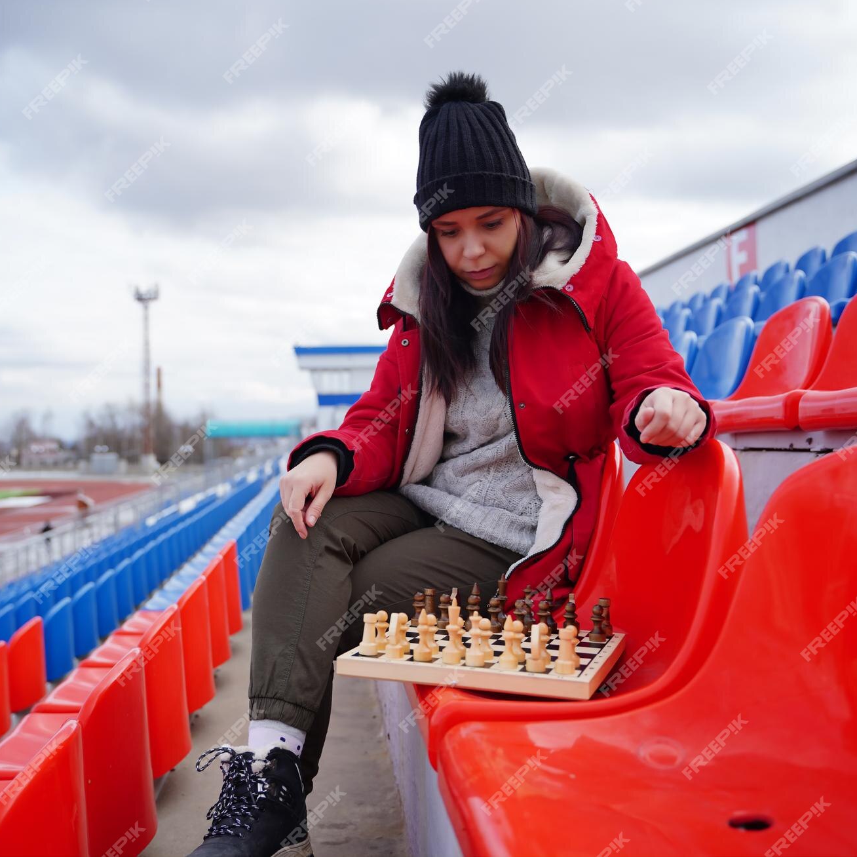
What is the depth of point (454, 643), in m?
1.23
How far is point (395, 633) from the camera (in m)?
1.28
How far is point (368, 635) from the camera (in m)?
1.30
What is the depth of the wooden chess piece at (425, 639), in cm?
124.6
